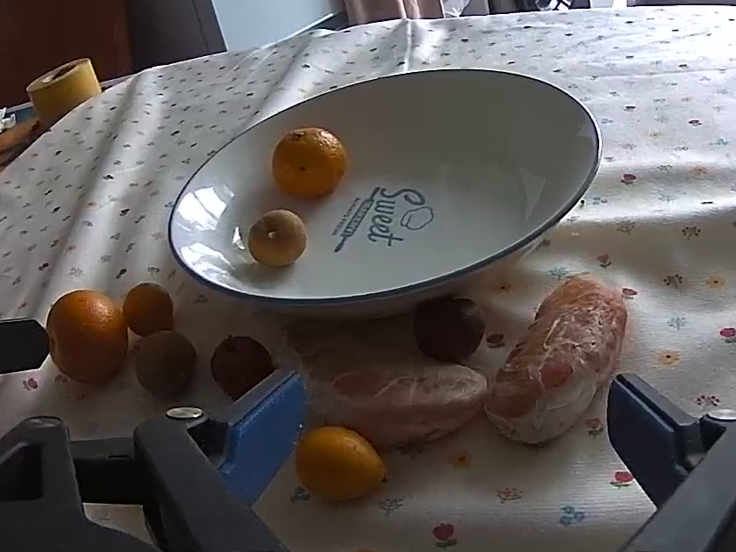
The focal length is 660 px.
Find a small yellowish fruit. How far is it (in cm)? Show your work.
Location: (278, 237)
Opposite edges: (256, 262), (298, 216)
Size in the image = √((298 − 256)² + (262 − 216)²) = 62 px
Real size ≈ 2.9 cm
Depth = focal length × real size / size in the image = 660 × 2.9 / 62 = 30.9 cm
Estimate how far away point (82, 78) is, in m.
0.609
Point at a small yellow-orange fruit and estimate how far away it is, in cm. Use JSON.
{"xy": [339, 462], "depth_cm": 19.2}
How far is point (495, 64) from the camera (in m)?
0.492
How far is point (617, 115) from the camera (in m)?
0.388
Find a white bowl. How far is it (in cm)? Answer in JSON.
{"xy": [523, 138], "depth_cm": 33.6}
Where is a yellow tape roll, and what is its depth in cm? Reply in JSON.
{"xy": [63, 88], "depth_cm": 59.3}
